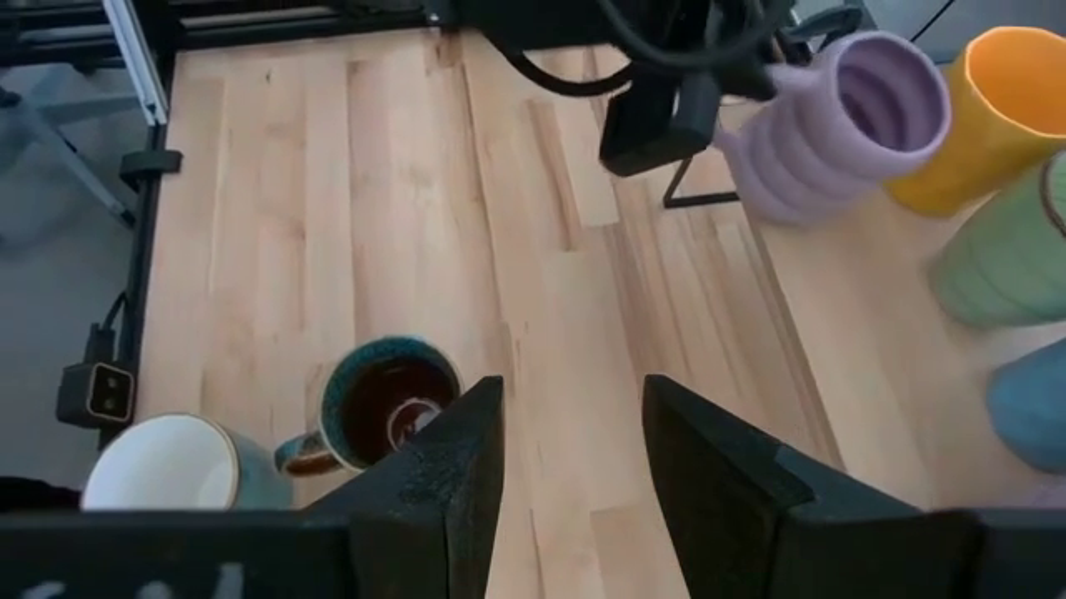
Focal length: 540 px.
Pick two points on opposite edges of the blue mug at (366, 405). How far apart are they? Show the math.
Actual size ≈ 13.6 cm
Edges: (281, 472), (437, 351)
Apparent size = √((437 - 281)² + (472 - 351)²) = 197 px
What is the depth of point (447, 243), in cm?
54.4
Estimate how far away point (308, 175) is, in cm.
57.2
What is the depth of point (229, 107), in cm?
60.5
